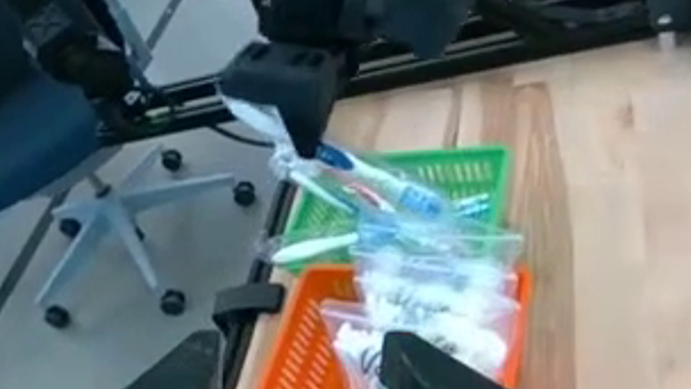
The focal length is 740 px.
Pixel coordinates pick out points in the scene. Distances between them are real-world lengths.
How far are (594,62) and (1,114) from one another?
1507mm

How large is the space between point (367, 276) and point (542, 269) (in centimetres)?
13.5

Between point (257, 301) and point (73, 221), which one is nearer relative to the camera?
point (257, 301)

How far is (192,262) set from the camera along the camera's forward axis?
195.0 cm

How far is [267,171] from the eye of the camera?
212.3 cm

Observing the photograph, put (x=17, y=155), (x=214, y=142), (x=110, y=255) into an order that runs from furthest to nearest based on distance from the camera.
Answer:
1. (x=214, y=142)
2. (x=110, y=255)
3. (x=17, y=155)

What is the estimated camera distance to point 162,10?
3.23m

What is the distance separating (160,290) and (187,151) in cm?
61.1

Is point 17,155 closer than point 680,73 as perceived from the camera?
No

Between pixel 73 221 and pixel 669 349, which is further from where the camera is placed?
pixel 73 221

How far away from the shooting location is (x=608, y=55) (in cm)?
66.3

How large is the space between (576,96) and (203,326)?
4.265 ft

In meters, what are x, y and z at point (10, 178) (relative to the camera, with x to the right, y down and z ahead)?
(-0.755, -0.038, 1.574)

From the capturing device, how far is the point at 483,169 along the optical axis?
0.54m

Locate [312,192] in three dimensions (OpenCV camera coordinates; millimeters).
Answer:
(-27, -1, 570)

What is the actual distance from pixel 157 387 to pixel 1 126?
182.7 cm

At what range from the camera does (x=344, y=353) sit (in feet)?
1.42

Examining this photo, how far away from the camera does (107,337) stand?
1842mm

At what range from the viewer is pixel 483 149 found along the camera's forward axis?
545 mm

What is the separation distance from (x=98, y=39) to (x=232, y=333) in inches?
15.63

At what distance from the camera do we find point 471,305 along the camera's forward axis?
0.43 metres

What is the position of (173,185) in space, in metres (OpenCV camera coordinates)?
(-0.493, -0.026, 2.067)

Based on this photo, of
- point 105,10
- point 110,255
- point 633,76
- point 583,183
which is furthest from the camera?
point 110,255
